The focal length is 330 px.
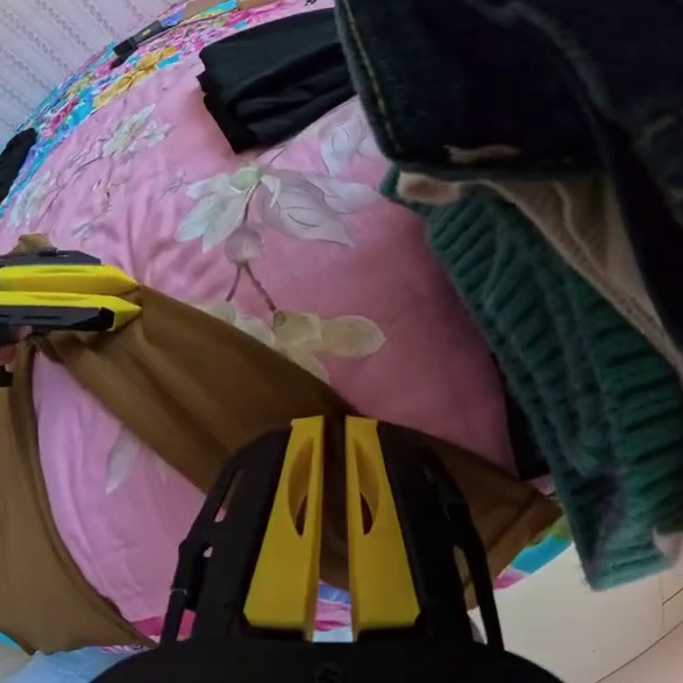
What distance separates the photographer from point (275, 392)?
17.6cm

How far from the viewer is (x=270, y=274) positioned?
0.215m

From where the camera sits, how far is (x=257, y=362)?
183mm

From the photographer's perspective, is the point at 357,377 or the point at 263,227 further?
the point at 263,227

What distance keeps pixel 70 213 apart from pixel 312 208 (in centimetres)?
37.2

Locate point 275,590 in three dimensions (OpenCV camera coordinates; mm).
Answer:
(-14, 50, 53)

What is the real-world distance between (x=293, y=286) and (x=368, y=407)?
90 mm

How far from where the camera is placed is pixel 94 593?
6.72 inches

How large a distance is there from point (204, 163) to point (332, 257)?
20.6 cm

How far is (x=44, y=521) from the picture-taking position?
0.190 m

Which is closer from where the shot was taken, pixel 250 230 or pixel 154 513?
pixel 154 513

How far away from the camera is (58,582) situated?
0.171 metres

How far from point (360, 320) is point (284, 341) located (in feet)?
0.151

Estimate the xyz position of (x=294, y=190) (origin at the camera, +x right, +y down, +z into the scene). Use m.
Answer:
(-0.034, -0.116, 0.240)

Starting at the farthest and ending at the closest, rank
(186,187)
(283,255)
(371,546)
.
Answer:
(186,187) → (283,255) → (371,546)

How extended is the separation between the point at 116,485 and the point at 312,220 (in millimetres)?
241

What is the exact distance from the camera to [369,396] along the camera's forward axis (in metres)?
0.168

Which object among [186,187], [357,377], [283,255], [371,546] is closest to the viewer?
[371,546]

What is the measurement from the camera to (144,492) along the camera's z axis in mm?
191

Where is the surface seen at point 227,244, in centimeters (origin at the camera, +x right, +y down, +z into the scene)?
(-8.4, -7.5, 23.7)

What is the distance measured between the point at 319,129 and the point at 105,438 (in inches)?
12.35

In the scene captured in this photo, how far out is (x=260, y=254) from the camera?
0.224 metres

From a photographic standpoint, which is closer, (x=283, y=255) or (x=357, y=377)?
(x=357, y=377)
